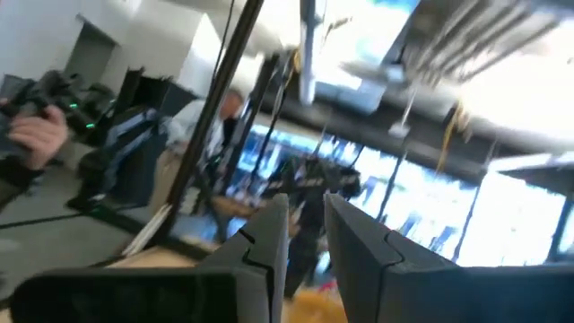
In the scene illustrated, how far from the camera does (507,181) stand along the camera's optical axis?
4299mm

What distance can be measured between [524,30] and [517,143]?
227.8cm

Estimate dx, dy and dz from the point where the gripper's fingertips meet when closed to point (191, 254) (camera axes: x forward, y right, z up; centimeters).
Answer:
(65.3, -25.4, -22.9)

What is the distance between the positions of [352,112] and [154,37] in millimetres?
3054

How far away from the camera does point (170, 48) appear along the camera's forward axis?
4008mm

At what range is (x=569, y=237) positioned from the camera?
402.3cm

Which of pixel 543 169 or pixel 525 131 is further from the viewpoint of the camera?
pixel 543 169

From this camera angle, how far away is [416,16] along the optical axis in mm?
2918

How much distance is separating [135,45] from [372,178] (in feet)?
12.848

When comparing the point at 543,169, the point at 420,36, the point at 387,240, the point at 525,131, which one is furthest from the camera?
the point at 543,169

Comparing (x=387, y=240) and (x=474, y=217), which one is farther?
(x=474, y=217)

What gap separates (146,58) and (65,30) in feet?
3.053

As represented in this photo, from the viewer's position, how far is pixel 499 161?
14.250 feet

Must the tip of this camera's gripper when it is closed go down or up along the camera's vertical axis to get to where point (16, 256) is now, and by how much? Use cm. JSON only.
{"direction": "down", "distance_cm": 62.4}

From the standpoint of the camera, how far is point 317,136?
4.584 metres

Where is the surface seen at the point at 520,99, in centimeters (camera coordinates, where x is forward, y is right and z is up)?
(345.6, 281.6, 71.9)

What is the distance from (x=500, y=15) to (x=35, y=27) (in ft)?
14.833

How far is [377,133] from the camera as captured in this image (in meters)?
4.513

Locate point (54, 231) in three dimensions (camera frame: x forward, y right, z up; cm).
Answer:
(245.6, -195.6, -60.8)

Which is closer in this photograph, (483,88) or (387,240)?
(387,240)

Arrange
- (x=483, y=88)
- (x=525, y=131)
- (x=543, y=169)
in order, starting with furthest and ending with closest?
(x=543, y=169) → (x=525, y=131) → (x=483, y=88)

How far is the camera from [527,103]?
11.405 ft

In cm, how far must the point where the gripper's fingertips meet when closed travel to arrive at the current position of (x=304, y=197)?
45.9

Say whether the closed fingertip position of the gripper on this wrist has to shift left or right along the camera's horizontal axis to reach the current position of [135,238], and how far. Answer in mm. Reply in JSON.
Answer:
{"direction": "left", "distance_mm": 362}

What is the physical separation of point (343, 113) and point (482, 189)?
236.0 cm

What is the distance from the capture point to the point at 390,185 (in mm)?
4458

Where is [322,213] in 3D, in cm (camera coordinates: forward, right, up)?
(58.1, 7.4, -10.6)
